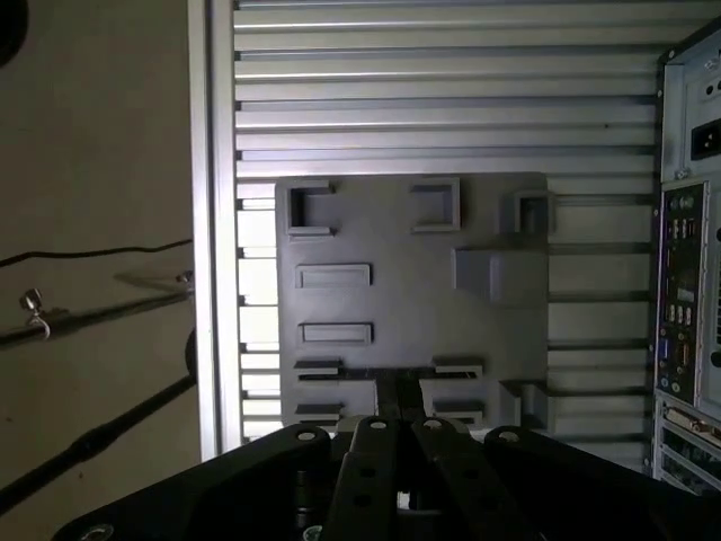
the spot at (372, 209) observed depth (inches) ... 13.9
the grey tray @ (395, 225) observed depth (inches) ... 13.9
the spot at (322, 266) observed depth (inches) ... 13.7
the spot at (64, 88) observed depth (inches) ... 44.9
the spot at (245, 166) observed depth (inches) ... 14.3
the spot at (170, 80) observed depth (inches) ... 44.4
